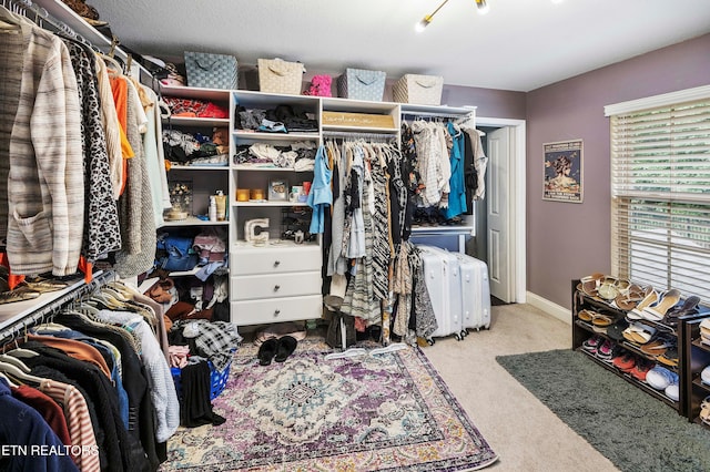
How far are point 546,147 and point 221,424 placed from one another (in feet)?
11.9

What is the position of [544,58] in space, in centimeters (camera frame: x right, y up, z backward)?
(149, 140, -286)

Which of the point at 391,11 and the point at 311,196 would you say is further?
the point at 311,196

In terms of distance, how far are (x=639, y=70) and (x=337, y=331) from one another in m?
3.06

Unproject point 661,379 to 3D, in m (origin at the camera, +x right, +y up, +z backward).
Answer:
(1.85, -0.87, -2.19)

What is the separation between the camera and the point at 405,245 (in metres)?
3.02

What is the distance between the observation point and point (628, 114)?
111 inches

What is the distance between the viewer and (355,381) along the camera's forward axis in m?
2.44

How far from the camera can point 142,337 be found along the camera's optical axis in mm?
1494

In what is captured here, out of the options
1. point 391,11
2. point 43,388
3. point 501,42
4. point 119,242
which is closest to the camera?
point 43,388

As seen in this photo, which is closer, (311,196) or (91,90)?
(91,90)

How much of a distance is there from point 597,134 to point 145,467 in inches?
146

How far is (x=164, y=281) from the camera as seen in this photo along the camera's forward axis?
273cm

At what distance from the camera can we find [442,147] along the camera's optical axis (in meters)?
3.04

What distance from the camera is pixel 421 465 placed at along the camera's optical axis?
170 centimetres

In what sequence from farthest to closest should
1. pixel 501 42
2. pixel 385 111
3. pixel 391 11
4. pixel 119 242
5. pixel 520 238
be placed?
pixel 520 238, pixel 385 111, pixel 501 42, pixel 391 11, pixel 119 242

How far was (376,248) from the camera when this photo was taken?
113 inches

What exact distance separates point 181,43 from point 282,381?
251cm

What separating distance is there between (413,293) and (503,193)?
1.79 m

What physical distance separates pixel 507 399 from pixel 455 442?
58cm

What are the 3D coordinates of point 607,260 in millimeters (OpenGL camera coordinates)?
(2132, -211, -3072)

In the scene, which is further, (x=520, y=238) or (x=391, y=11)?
(x=520, y=238)

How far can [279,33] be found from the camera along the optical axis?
2463 mm
